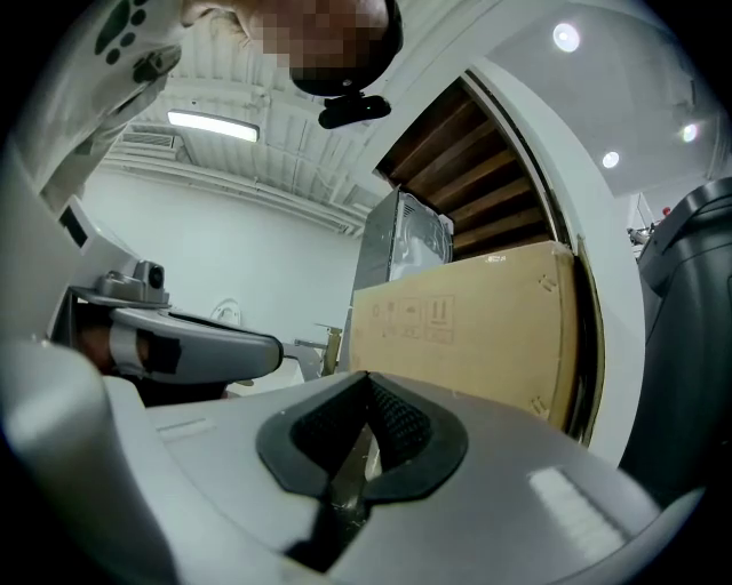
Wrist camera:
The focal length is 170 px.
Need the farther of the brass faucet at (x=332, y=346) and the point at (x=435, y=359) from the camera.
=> The brass faucet at (x=332, y=346)
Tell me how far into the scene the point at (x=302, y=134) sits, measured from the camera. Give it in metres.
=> 1.46 meters
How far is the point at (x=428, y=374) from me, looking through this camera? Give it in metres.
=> 0.24 meters
